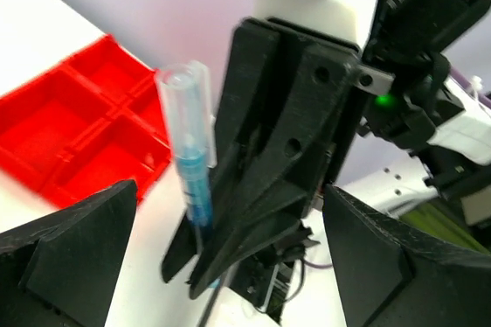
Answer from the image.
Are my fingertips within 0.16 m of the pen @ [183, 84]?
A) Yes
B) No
A)
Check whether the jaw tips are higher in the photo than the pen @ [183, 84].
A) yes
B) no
B)
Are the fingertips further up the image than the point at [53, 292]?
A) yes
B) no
A)
